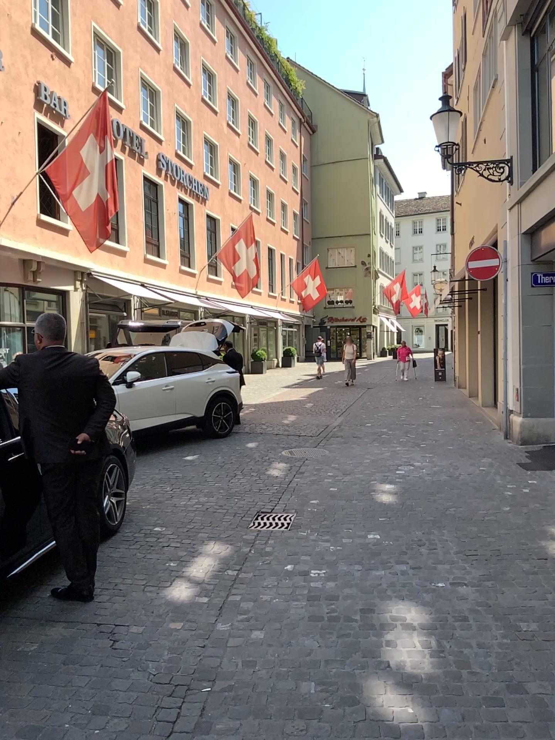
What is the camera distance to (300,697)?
9.21 ft

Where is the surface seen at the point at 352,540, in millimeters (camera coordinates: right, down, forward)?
(596, 1391, 4973)

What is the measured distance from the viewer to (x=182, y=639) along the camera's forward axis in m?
3.38

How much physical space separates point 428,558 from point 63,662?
8.38 ft

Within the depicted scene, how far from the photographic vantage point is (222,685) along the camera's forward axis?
115 inches

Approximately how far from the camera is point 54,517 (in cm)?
398

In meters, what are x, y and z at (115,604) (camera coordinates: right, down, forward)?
(-1.02, 1.47, 3.85)

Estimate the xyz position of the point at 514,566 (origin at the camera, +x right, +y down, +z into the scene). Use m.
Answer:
(1.62, 1.37, 4.25)

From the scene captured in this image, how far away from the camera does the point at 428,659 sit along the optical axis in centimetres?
307

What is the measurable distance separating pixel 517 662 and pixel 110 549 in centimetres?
313

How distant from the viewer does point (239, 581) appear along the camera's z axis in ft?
13.8

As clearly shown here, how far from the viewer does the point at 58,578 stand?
4.26 meters

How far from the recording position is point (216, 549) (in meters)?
4.86

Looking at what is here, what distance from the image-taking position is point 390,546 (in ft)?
15.6
